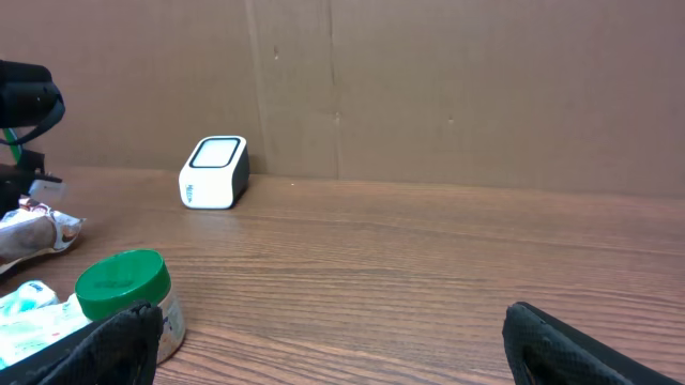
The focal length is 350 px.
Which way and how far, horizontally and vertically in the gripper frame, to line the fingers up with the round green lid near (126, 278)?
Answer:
Left 17.2 cm; down 10.8 cm.
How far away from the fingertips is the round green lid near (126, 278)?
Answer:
About 25.2 cm.
